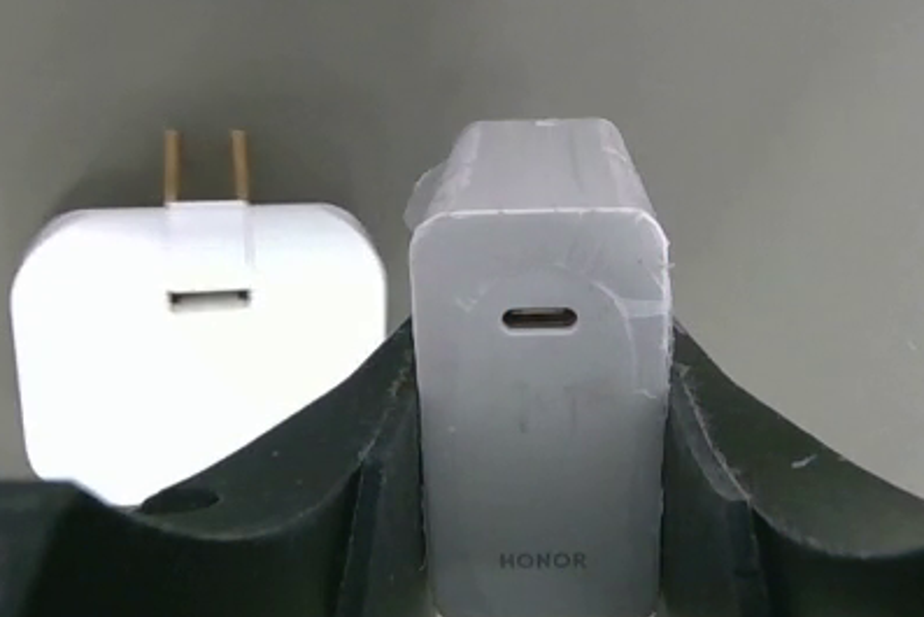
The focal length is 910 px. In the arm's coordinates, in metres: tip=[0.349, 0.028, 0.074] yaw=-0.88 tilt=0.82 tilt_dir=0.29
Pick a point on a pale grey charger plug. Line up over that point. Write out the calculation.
Pale grey charger plug: pixel (536, 396)
Where the gripper would land: (445, 267)
Error right in the image: about -0.017 m (measured in the arm's xy plane; from this camera angle, the point appears right of the landing spot)
Error up in the image: about 0.003 m
Image right, in the arm's axes = (cos(yaw), sin(yaw)) = (cos(-0.88), sin(-0.88)) = (0.637, -0.771)
Image up, in the arm's axes = (-sin(yaw), cos(yaw)) = (0.771, 0.637)
Move = error right * image right + error up * image up = -0.017 * (0.637, -0.771) + 0.003 * (0.771, 0.637) = (-0.009, 0.015) m
Target = tip + move = (0.349, 0.028) + (-0.009, 0.015) = (0.340, 0.043) m
Length of the move = sqrt((-0.009)^2 + 0.015^2) = 0.017 m
Lined up already (within 0.02 m)? 0.017 < 0.02, so yes
